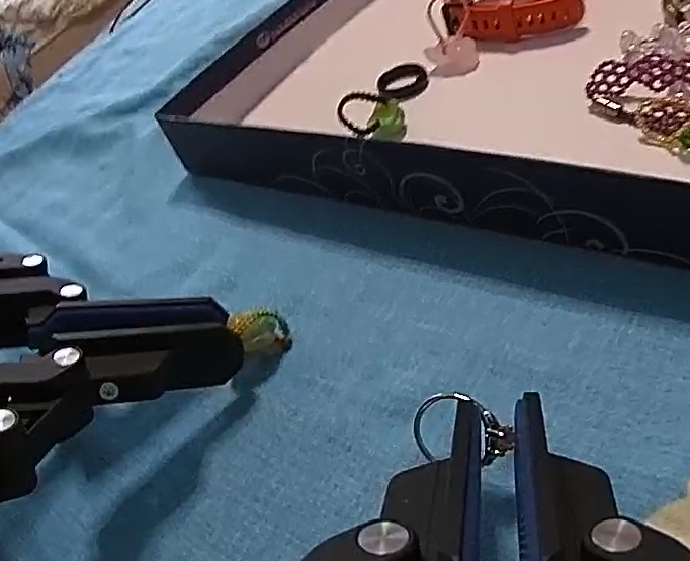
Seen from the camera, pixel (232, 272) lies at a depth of 219 mm.
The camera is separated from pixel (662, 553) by 69 mm.
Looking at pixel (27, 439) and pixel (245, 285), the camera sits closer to pixel (27, 439).
